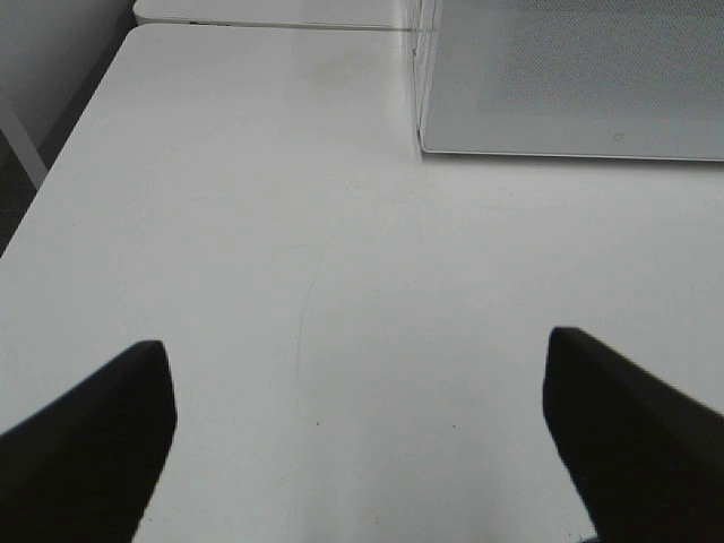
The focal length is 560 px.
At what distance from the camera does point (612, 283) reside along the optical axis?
0.454m

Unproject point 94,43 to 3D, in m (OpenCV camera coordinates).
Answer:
(-0.346, -0.265, 0.736)

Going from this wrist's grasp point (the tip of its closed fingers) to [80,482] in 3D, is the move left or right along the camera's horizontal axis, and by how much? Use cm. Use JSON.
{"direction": "left", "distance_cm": 4.2}

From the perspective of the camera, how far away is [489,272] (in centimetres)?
46.0

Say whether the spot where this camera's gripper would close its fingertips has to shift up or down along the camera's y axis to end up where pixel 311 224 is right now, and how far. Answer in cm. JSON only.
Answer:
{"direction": "up", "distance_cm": 5.1}

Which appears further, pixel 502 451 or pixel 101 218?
pixel 101 218

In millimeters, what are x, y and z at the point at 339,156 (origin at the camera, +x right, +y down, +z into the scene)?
(-20, -89, 553)

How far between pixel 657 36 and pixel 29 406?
53.8cm

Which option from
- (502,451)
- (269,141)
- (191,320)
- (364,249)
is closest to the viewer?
(502,451)

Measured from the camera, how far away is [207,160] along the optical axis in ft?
1.797

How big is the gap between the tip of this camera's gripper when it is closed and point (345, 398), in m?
0.275

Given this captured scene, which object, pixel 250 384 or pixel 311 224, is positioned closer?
pixel 250 384

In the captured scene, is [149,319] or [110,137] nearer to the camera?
[149,319]

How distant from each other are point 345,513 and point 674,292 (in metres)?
0.308

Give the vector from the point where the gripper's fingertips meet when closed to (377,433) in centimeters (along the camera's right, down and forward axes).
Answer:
(1.2, 9.2, 24.9)

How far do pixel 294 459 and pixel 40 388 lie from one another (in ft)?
0.608

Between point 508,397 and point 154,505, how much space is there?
23.7cm

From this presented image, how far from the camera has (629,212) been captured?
50.6 cm

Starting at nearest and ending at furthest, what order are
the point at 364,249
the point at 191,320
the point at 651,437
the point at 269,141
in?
the point at 651,437
the point at 191,320
the point at 364,249
the point at 269,141

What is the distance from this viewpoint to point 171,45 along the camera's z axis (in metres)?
0.685

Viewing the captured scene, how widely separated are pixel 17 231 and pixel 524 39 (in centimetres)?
45.4

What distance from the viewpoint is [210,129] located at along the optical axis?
578 millimetres

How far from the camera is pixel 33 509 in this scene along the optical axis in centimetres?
7.1

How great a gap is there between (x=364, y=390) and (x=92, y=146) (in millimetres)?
376

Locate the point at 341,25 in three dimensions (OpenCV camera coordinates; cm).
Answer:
(-2.4, -28.4, 72.0)

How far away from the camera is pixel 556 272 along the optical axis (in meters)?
0.461

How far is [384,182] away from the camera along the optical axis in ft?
1.734
